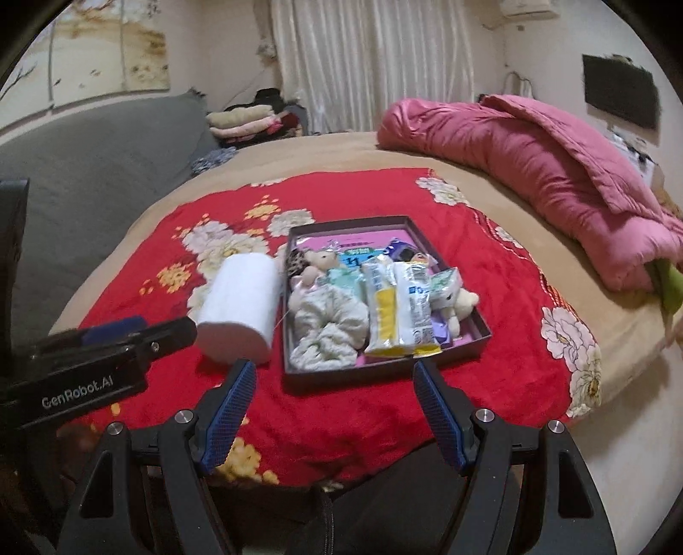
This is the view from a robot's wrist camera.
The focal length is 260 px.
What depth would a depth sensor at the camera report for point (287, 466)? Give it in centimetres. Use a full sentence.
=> Point (287, 466) sits 22 cm from the camera.
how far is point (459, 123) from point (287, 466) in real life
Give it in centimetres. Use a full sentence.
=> The straight-line distance between point (287, 466) and point (459, 123) is 117 cm.
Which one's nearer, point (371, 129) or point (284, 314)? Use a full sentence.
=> Between point (371, 129) and point (284, 314), the one closer to the camera is point (284, 314).
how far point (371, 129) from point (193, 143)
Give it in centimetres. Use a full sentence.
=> In the real scene, point (371, 129) and point (193, 143) are separated by 198 cm, point to point.
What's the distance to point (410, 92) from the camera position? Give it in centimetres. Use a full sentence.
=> The estimated depth of point (410, 92) from the camera is 222 cm.
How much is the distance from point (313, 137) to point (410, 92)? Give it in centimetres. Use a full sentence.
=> Measured point to point, point (313, 137) and point (410, 92) are 166 cm apart.
